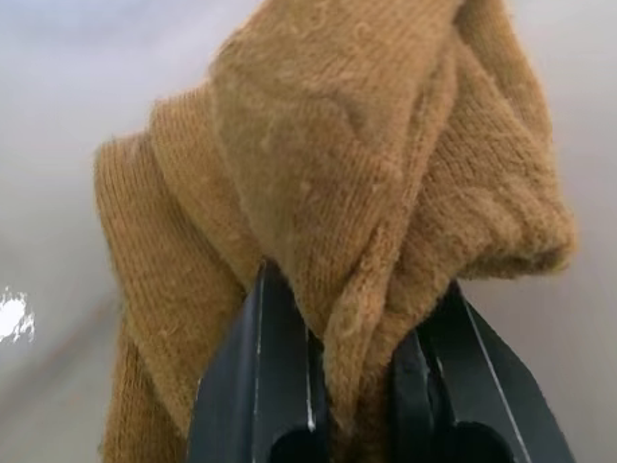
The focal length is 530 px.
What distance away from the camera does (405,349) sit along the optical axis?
6.4 cm

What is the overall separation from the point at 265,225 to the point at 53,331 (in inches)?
2.77

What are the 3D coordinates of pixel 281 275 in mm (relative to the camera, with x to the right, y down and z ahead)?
(-4, 6, 76)

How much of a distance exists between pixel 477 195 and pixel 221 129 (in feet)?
0.120

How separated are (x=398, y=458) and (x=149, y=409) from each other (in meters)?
0.047

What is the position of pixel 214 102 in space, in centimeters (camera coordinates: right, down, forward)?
(-1.4, -1.9, 7.8)

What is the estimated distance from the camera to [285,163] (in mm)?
66

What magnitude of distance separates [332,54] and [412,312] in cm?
3.3

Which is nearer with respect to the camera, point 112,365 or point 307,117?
point 307,117

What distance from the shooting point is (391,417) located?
0.207 ft

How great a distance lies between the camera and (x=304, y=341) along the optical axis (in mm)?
65

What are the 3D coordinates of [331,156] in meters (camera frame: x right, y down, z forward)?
(0.003, -0.009, 0.064)

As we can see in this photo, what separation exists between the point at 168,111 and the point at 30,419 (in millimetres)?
69

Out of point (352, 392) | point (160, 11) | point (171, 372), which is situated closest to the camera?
point (352, 392)

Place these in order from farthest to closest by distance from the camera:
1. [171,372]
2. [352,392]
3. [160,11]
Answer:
[160,11] → [171,372] → [352,392]

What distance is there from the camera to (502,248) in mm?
66

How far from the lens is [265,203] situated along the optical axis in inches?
2.75

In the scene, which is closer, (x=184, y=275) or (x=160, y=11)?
(x=184, y=275)

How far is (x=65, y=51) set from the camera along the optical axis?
162 millimetres

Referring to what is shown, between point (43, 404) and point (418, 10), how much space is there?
101 millimetres

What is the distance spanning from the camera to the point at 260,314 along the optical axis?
68mm

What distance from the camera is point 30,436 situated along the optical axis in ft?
0.341

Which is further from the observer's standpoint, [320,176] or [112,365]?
[112,365]
